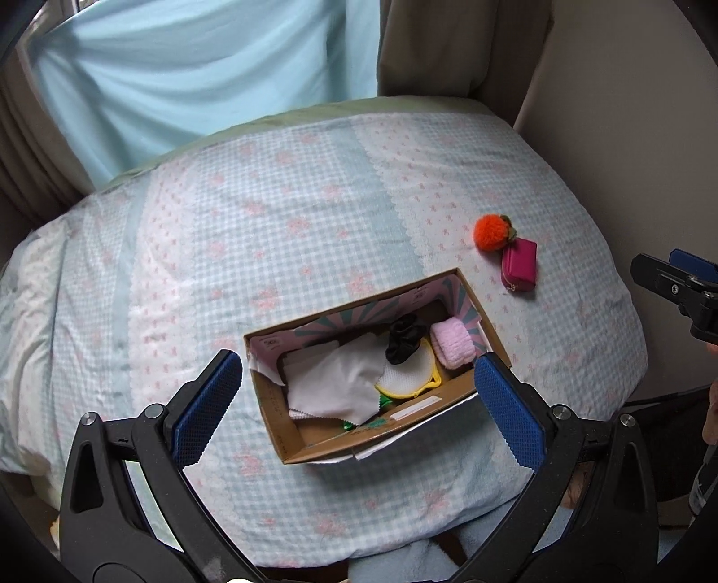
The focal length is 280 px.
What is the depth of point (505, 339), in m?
0.434
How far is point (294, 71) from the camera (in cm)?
77.7
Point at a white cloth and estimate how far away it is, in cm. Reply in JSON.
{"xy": [337, 385], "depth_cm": 36.2}
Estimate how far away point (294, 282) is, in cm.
47.8
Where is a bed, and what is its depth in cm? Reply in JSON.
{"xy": [269, 224], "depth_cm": 53.1}
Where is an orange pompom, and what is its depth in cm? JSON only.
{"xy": [491, 231], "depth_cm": 47.5}
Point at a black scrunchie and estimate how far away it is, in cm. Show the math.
Position in the image: (404, 343)
Endpoints: (387, 360), (418, 317)
Span in pixels = sqrt((418 - 387)^2 + (360 - 317)^2) = 53 px
Physical span ≈ 7.7 cm
Depth = focal length * physical span / span in pixels = 280 * 7.7 / 53 = 40.7 cm
